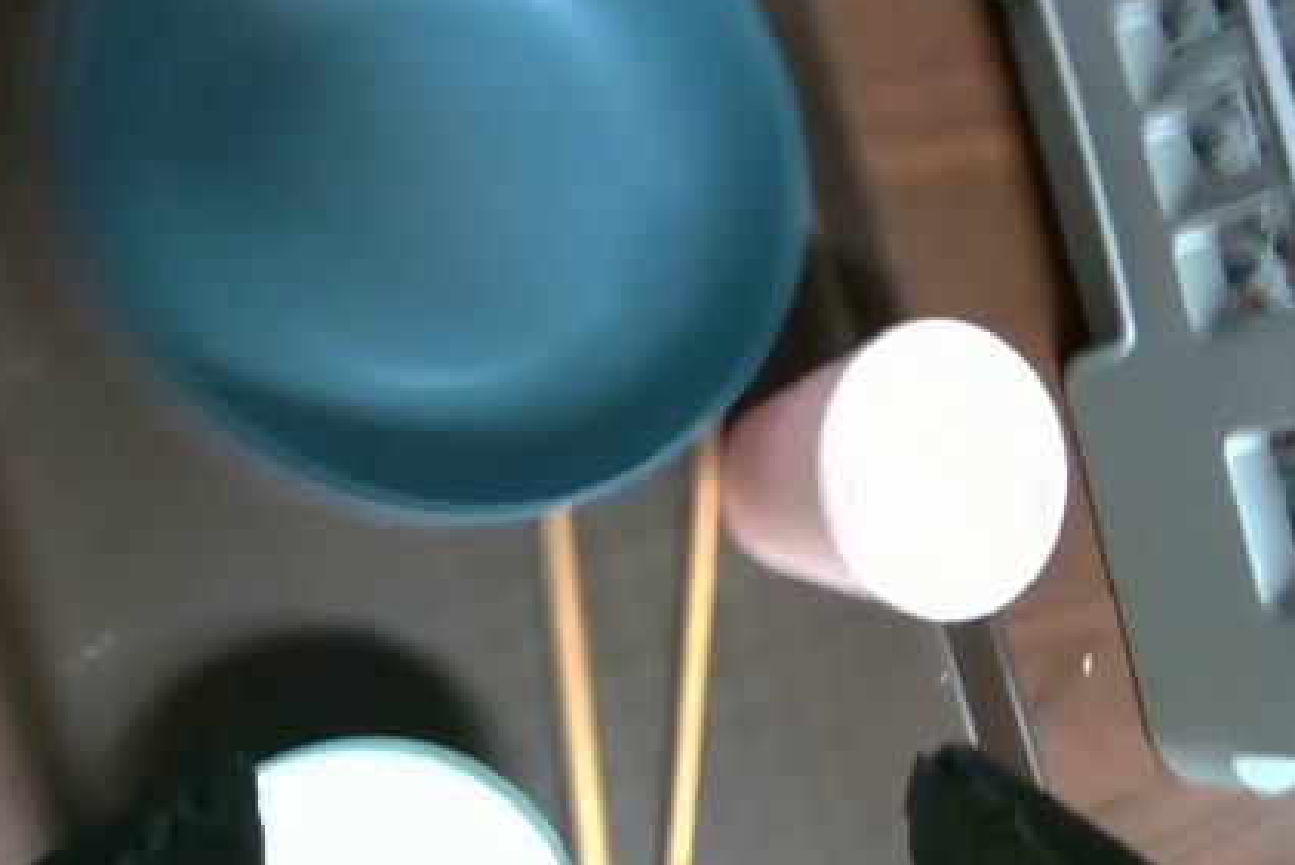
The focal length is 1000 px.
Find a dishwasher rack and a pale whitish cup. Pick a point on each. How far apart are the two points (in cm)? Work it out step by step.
Dishwasher rack: at (1293, 626), depth ≈ 32.2 cm
Pale whitish cup: at (896, 469), depth ≈ 26.2 cm
Gap in the image plane ≈ 15.8 cm
Depth gap = 32.2 - 26.2 = 6.0 cm
Distance = √(gap in the image plane² + depth gap²) = √(15.8² + 6.0²) = 16.9 cm
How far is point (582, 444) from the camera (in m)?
0.289
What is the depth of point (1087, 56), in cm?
34.2
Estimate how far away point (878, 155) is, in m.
0.368
